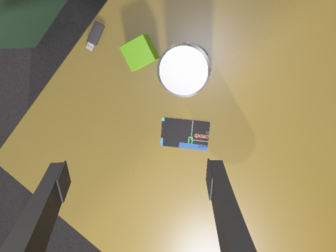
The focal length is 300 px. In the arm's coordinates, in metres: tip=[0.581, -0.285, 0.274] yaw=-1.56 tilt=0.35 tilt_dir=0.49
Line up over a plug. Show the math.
Plug: pixel (95, 36)
Where the gripper would land: (186, 88)
Offset right in the image ≈ -0.166 m
Offset up in the image ≈ 0.073 m
Image right, in the arm's axes = (cos(yaw), sin(yaw)) = (cos(-1.56), sin(-1.56)) = (0.011, -1.000)
Image up, in the arm's axes = (-sin(yaw), cos(yaw)) = (1.000, 0.011)
Move = offset right × image right + offset up × image up = -0.166 × (0.011, -1.000) + 0.073 × (1.000, 0.011) = (0.071, 0.167) m
Goal = tip + move = (0.581, -0.285) + (0.071, 0.167) = (0.652, -0.118) m
Distance to move = √(0.071² + 0.167²) = 0.181 m
Lined up before moving (within 0.02 m)? 0.181 ≥ 0.02, so no
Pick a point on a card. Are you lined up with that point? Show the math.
Card: pixel (185, 133)
Where the gripper would land: (186, 88)
Offset right in the image ≈ -0.011 m
Offset up in the image ≈ -0.097 m
Image right, in the arm's axes = (cos(yaw), sin(yaw)) = (cos(-1.56), sin(-1.56)) = (0.011, -1.000)
Image up, in the arm's axes = (-sin(yaw), cos(yaw)) = (1.000, 0.011)
Move = offset right × image right + offset up × image up = -0.011 × (0.011, -1.000) + (-0.097) × (1.000, 0.011) = (-0.097, 0.010) m
Goal = tip + move = (0.581, -0.285) + (-0.097, 0.010) = (0.484, -0.275) m
Distance to move = √((-0.097)² + 0.010²) = 0.098 m
Lined up (within 0.02 m)? 0.098 ≥ 0.02, so no
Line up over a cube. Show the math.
Cube: pixel (138, 52)
Where the gripper would land: (186, 88)
Offset right in the image ≈ -0.081 m
Offset up in the image ≈ 0.047 m
Image right, in the arm's axes = (cos(yaw), sin(yaw)) = (cos(-1.56), sin(-1.56)) = (0.011, -1.000)
Image up, in the arm's axes = (-sin(yaw), cos(yaw)) = (1.000, 0.011)
Move = offset right × image right + offset up × image up = -0.081 × (0.011, -1.000) + 0.047 × (1.000, 0.011) = (0.046, 0.082) m
Goal = tip + move = (0.581, -0.285) + (0.046, 0.082) = (0.627, -0.203) m
Distance to move = √(0.046² + 0.082²) = 0.094 m
Lined up before moving (within 0.02 m)? 0.094 ≥ 0.02, so no
